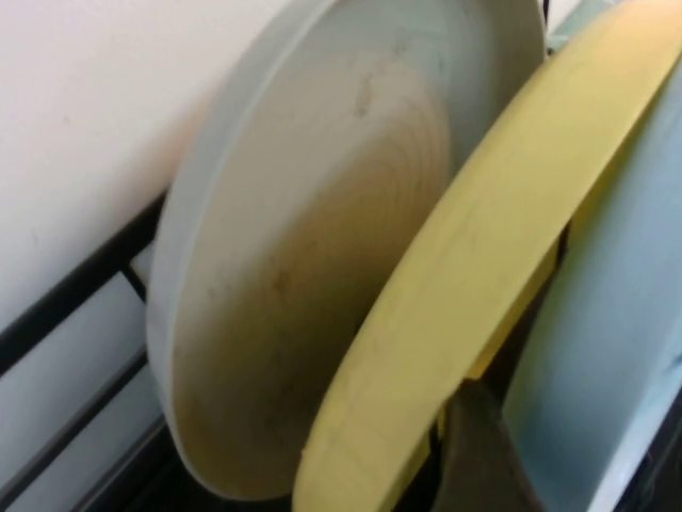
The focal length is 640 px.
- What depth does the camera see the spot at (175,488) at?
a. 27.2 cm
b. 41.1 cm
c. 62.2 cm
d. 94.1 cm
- a.
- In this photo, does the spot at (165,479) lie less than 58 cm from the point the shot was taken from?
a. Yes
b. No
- a.
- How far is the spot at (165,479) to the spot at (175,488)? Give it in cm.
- 0.6 cm
